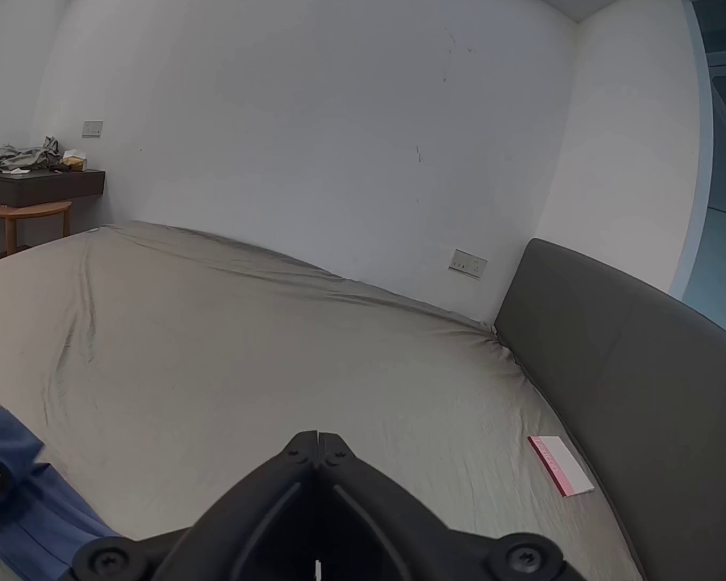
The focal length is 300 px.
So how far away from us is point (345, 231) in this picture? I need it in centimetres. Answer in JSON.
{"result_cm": 136.4}
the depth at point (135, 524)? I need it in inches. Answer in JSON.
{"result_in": 8.5}
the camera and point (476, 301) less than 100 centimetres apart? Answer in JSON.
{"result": false}
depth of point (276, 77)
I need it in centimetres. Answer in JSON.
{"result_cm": 112.8}
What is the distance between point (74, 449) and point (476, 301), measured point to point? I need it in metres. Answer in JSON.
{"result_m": 1.578}
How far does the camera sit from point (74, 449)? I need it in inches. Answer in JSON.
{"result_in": 9.9}
